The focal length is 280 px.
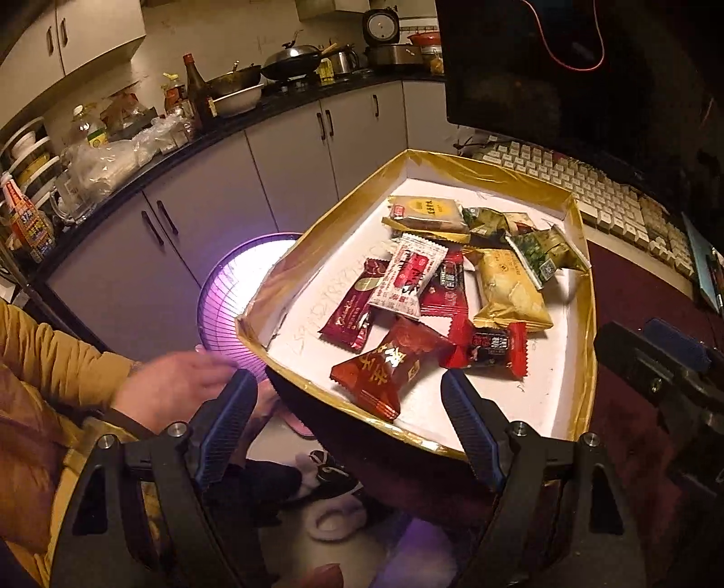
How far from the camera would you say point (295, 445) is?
794 millimetres

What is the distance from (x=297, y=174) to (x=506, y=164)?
0.878 m

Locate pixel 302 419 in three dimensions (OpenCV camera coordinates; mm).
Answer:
(-32, 81, 172)

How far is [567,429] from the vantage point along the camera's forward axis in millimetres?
112

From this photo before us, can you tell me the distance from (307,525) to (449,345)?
80.4 cm

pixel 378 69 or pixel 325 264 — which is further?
pixel 378 69

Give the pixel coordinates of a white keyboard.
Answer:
(588, 190)

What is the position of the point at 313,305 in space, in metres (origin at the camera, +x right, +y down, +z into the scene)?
(-0.029, 0.006, 0.222)

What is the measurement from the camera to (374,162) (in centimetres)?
139.6

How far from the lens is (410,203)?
0.831ft

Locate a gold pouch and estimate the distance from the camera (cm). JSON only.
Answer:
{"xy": [508, 290], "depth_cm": 17.5}

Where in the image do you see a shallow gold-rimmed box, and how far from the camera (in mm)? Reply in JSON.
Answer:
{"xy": [583, 317], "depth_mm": 153}

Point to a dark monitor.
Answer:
(565,68)

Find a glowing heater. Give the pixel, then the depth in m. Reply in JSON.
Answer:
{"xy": [235, 299], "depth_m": 0.547}

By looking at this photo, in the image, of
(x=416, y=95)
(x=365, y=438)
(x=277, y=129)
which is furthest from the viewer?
(x=416, y=95)

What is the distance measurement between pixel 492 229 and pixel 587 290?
99 millimetres

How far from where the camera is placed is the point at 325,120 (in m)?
0.999

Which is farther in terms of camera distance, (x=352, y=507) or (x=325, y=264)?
(x=352, y=507)

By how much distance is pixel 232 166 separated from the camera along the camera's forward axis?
0.773 meters

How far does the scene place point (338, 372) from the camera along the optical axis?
16.2 cm

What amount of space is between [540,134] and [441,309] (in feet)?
1.240

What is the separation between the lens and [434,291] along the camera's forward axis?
0.661 feet

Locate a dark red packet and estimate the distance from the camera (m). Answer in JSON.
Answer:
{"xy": [384, 371], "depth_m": 0.146}
